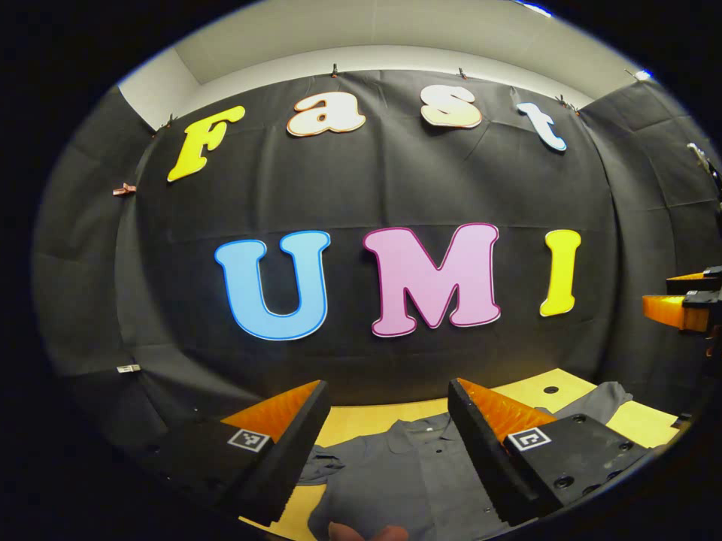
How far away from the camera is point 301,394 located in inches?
4.85

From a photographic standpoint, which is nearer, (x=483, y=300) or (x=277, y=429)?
(x=277, y=429)

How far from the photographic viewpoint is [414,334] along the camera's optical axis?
0.619 meters

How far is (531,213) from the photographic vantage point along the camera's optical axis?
0.546 m

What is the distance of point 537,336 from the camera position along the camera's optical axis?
0.590 meters

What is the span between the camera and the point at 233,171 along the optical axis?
0.588m

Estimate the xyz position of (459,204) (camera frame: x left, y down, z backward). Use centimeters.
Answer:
(-25.6, -20.1, -57.8)

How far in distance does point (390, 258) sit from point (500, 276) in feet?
1.015

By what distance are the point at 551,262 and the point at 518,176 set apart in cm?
30.9

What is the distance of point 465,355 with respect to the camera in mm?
623

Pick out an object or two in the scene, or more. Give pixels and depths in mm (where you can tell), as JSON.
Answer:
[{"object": "dark grey shirt", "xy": [404, 466]}, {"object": "yellow wooden table", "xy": [359, 424], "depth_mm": 582}]

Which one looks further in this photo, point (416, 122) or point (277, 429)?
point (416, 122)

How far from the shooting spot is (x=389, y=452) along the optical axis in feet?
1.423

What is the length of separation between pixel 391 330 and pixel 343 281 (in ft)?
0.635

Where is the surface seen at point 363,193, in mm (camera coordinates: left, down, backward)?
(-3, -225, -592)

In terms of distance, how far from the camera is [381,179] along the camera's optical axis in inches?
23.17

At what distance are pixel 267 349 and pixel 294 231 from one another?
1.291ft

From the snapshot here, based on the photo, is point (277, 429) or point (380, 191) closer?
point (277, 429)
